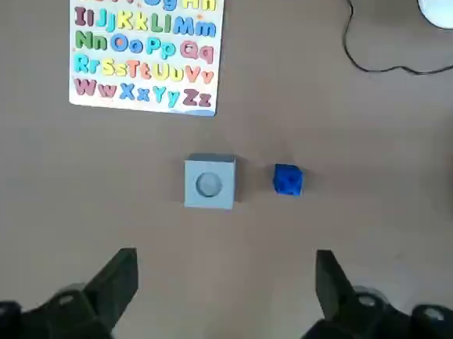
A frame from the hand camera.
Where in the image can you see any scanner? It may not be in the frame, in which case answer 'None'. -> None
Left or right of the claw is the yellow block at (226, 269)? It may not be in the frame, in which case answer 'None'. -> None
How far do the arm's fingertips sit from the toy at (287, 180) in cm? Leave out the unit. It may not be in the frame, in which case answer 'None'. -> 41.7
Do you have the block in sight? True or false? -> True
